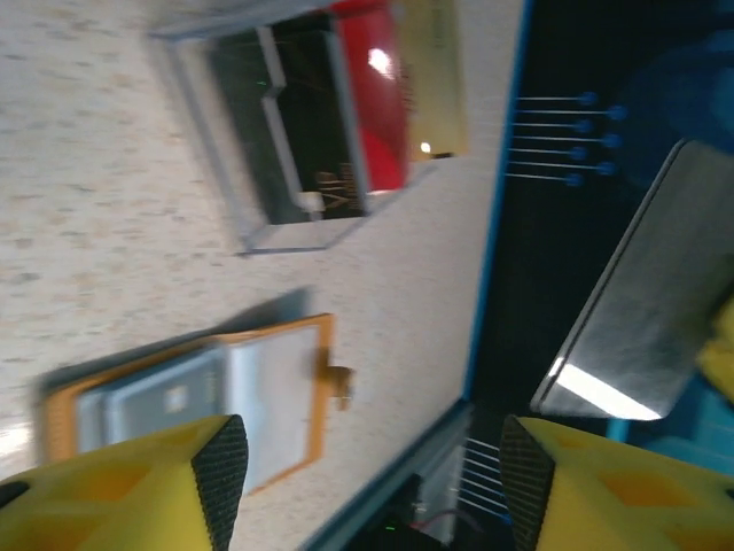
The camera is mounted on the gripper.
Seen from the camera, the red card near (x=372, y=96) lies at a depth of 209 millimetres.
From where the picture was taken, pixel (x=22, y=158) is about 143 millimetres away.
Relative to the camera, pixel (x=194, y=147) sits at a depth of 198 millimetres.
